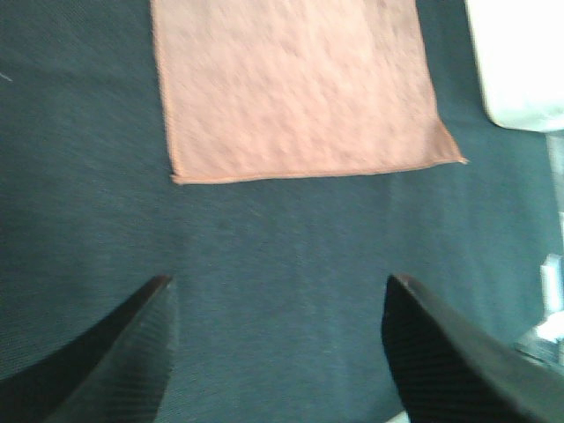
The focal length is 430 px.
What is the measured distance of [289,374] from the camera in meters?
0.32

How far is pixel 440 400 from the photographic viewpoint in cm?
8.6

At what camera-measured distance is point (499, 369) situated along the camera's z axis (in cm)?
7.4

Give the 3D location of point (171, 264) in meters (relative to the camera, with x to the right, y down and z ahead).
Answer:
(-0.067, 0.045, 0.269)

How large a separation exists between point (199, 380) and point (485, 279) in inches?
16.04

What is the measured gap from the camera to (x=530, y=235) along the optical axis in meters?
0.66

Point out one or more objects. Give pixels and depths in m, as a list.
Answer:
- towel [291,84]: 0.369 m

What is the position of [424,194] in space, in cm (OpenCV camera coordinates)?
(15.8, 0.2, 48.0)

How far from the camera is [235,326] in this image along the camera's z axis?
0.29 meters

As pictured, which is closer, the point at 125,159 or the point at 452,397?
the point at 452,397

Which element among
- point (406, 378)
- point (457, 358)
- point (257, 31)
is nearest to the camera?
point (457, 358)

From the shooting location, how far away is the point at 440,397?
0.283 ft

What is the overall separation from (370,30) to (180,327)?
1.171 ft

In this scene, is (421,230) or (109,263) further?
(421,230)

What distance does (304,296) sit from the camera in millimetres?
339

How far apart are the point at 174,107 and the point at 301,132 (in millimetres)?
118

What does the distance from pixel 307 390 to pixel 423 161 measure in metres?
0.28

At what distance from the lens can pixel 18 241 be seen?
0.719 ft
